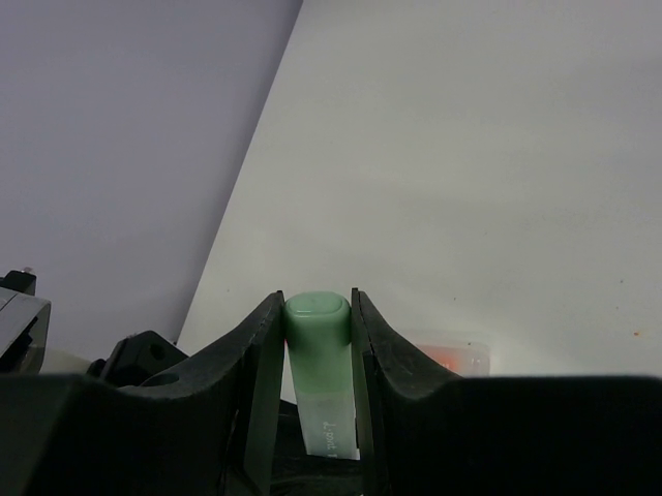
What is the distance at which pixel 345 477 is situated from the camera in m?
0.192

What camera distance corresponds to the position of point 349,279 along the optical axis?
362mm

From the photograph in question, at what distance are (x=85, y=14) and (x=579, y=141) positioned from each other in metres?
0.553

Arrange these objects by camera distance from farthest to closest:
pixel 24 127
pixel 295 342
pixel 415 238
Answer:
pixel 24 127, pixel 415 238, pixel 295 342

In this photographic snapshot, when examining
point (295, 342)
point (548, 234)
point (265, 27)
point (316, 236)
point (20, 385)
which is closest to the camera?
point (20, 385)

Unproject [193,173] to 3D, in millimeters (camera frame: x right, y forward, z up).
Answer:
(-205, 601, 115)

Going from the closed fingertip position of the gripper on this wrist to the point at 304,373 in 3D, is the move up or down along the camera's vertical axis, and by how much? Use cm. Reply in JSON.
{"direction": "down", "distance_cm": 2.7}

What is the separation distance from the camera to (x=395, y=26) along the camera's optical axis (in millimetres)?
400

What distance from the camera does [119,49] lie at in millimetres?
513

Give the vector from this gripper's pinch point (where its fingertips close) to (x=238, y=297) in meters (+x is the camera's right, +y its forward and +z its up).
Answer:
(-0.113, 0.363, -0.038)

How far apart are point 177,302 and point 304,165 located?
1.050 feet

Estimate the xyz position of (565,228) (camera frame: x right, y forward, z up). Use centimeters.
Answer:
(13.3, 23.2, 1.3)

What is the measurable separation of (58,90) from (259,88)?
264 mm

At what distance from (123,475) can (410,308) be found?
0.903 feet

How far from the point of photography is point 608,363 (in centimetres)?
20.1

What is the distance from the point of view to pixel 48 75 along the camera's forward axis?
1.574 ft

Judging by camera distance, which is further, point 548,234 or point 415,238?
point 415,238

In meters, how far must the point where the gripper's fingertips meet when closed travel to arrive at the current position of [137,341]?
0.093

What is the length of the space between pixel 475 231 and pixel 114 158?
480 millimetres

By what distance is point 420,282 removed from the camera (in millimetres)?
302

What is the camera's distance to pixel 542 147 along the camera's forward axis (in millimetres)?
254

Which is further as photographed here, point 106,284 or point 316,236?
point 106,284

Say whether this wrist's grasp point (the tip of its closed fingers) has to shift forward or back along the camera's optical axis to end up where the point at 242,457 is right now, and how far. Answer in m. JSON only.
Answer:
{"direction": "back", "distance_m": 0.075}

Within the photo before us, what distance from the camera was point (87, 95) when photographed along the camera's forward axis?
506 millimetres

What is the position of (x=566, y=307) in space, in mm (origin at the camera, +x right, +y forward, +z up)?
(128, 222, -31)

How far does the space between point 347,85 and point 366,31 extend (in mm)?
61

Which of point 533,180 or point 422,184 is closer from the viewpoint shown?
point 533,180
